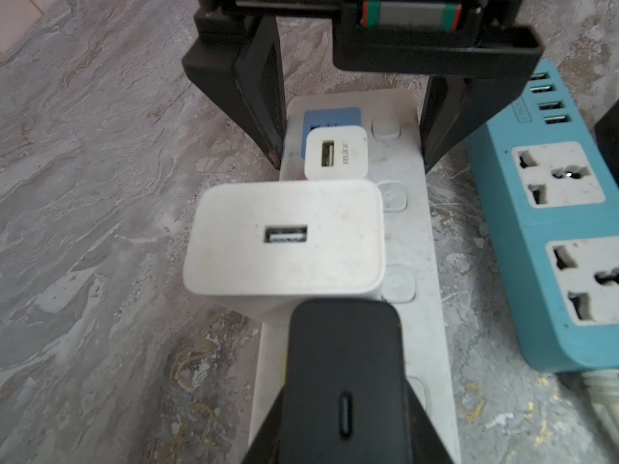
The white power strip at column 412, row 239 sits 12.8 cm from the camera.
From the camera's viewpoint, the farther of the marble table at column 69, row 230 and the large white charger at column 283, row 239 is the marble table.
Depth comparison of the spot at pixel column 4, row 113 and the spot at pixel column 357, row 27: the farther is the spot at pixel column 4, row 113.
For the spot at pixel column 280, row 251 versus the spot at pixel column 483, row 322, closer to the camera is the spot at pixel column 280, row 251.
